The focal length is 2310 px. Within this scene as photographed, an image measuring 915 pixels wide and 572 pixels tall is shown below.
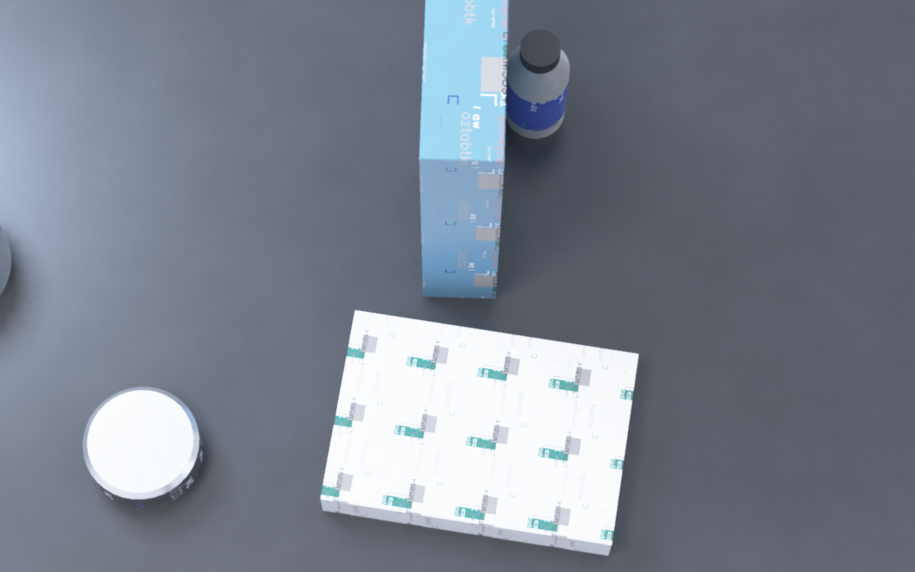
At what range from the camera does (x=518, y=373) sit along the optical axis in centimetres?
169.6

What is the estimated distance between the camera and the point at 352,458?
5.492ft

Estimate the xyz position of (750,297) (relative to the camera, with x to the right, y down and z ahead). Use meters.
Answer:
(0.223, 0.008, 1.755)

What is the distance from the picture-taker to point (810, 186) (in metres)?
1.785

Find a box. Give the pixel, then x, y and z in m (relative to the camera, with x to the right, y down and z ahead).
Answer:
[462,145], at (0.003, -0.091, 1.498)

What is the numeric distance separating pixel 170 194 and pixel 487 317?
10.39 inches

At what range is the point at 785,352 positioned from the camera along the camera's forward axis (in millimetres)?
1740

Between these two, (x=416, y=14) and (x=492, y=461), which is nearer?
(x=492, y=461)

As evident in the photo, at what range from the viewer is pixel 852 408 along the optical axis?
172.6 centimetres

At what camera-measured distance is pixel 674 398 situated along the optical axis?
1728 mm

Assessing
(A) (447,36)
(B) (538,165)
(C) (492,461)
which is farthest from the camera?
(B) (538,165)

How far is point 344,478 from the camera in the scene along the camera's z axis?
1669mm

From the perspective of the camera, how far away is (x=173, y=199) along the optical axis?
1778 millimetres

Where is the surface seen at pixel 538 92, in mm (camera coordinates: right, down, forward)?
(60, -144, 1718)

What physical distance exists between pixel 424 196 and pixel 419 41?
0.298 m

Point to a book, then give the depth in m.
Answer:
(480, 432), 1.681 m

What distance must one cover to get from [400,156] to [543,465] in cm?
28.0

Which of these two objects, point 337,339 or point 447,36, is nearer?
point 447,36

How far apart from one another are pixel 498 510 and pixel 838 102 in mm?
433
